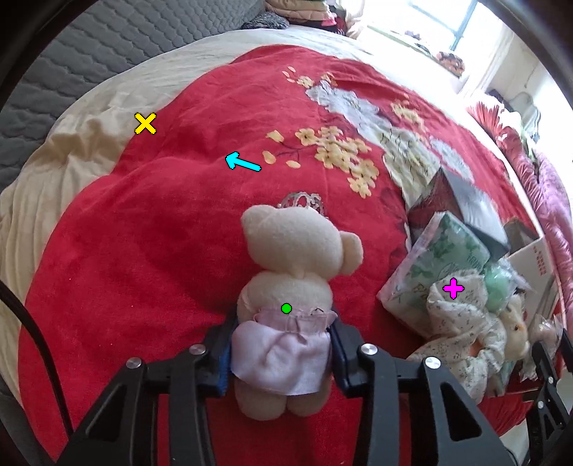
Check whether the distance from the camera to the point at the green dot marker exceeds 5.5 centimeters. Yes.
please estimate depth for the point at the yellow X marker The camera is 17.4 centimeters from the point at the yellow X marker.
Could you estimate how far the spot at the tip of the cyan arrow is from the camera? About 16.0 centimeters from the camera.
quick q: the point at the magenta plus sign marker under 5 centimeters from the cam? No.
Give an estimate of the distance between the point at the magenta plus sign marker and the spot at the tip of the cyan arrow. approx 18.1 centimeters
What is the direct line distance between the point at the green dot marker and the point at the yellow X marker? That's roughly 23.7 centimeters.
